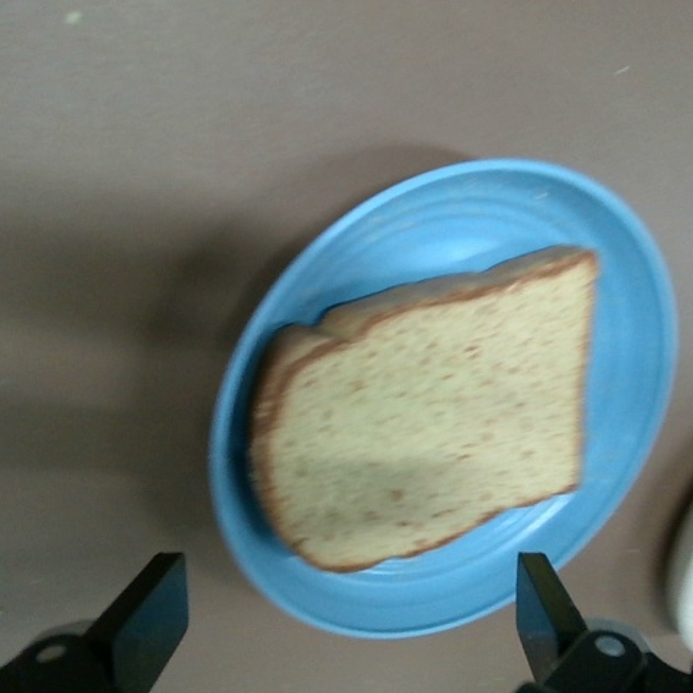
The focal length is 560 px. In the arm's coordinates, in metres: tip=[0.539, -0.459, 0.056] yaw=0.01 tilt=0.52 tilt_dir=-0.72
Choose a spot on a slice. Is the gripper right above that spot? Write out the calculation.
Slice: at (426, 417)
Going straight down, the gripper lands at: (313, 485)
Gap right in the image ≈ 0.041 m
Gap up in the image ≈ 0.020 m
Image right, in the arm's axes = (cos(yaw), sin(yaw)) = (cos(0.01), sin(0.01)) = (1.000, 0.010)
Image up, in the arm's axes = (-sin(yaw), cos(yaw)) = (-0.010, 1.000)
Move = gap right · image right + gap up · image up = 0.041 · (1.000, 0.010) + 0.020 · (-0.010, 1.000) = (0.041, 0.020) m
Target = tip + move = (0.539, -0.459) + (0.041, 0.020) = (0.580, -0.439) m
Length of the move = √(0.041² + 0.020²) = 0.046 m
Lined up (within 0.02 m)? 0.046 ≥ 0.02, so no
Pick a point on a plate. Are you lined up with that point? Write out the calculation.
Plate: at (630, 289)
Going straight down, the gripper lands at: (313, 485)
Gap right in the image ≈ 0.146 m
Gap up in the image ≈ 0.048 m
Image right, in the arm's axes = (cos(yaw), sin(yaw)) = (cos(0.01), sin(0.01)) = (1.000, 0.010)
Image up, in the arm's axes = (-sin(yaw), cos(yaw)) = (-0.010, 1.000)
Move = gap right · image right + gap up · image up = 0.146 · (1.000, 0.010) + 0.048 · (-0.010, 1.000) = (0.146, 0.049) m
Target = tip + move = (0.539, -0.459) + (0.146, 0.049) = (0.685, -0.410) m
Length of the move = √(0.146² + 0.049²) = 0.154 m
Lined up (within 0.02 m)? 0.154 ≥ 0.02, so no
